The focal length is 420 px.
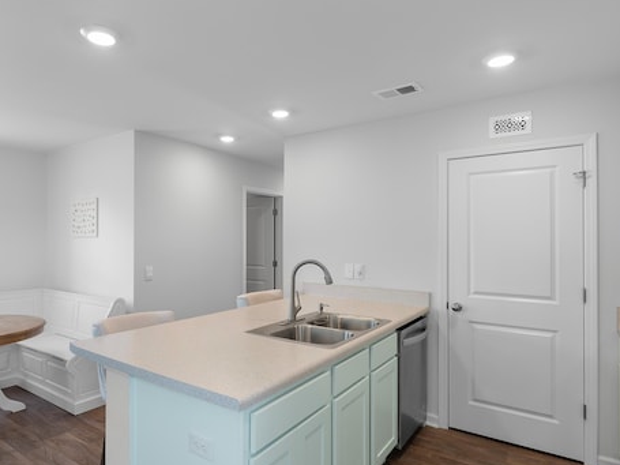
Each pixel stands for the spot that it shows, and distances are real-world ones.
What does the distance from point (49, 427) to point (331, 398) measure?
2453 mm

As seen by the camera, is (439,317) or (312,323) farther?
(439,317)

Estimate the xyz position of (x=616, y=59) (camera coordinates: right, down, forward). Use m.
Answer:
(1.63, -0.92, 2.45)

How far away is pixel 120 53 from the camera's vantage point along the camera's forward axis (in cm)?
220

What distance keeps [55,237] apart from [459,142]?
4130 mm

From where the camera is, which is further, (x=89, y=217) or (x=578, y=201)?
(x=89, y=217)

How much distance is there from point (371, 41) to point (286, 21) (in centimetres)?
47

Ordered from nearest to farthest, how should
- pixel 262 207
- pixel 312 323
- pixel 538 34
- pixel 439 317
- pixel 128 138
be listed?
pixel 538 34, pixel 312 323, pixel 439 317, pixel 128 138, pixel 262 207

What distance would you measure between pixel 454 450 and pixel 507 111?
7.48 ft

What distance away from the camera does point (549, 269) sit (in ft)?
9.22

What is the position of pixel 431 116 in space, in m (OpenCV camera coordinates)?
(0.89, -0.86, 3.24)

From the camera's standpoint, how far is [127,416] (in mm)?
1589

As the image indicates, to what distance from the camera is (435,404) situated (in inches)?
124

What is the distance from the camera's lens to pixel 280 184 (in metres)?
5.68

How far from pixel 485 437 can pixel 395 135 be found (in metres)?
2.29

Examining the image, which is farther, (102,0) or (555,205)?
(555,205)

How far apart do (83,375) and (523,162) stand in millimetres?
3651

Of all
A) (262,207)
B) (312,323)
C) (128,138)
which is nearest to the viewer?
(312,323)

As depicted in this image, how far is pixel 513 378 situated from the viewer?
9.49 feet

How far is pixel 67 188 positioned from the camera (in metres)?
4.25

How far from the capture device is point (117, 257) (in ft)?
12.2

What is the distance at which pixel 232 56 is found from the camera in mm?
2283

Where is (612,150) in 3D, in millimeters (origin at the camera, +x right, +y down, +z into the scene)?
(1774, -478, 2668)
